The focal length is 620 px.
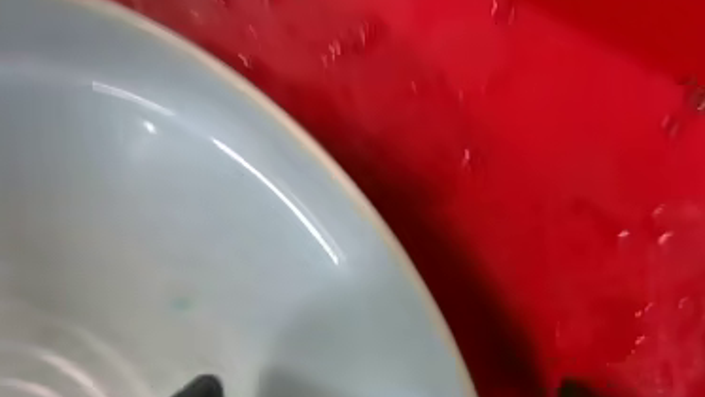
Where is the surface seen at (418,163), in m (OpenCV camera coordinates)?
(0.011, -0.006, 0.103)

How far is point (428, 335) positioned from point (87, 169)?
62mm

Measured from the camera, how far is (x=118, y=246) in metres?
0.106

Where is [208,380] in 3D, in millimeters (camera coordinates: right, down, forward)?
(-21, 26, 91)

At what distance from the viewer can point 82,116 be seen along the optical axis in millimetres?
102

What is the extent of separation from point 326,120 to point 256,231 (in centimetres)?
2.2

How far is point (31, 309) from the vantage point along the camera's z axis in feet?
0.369

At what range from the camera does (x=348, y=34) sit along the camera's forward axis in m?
0.103

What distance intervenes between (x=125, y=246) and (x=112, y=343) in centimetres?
1.8

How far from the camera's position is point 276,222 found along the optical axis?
0.097 metres

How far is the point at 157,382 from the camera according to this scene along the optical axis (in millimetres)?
109

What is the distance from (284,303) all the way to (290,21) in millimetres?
47

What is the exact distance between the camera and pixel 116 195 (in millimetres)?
103

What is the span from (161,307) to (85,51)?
4.3 cm

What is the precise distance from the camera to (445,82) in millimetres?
101

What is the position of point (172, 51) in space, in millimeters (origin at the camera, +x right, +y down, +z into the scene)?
(-28, -23, 96)

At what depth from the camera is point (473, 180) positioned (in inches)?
3.98

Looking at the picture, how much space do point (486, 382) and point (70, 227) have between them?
0.247 ft
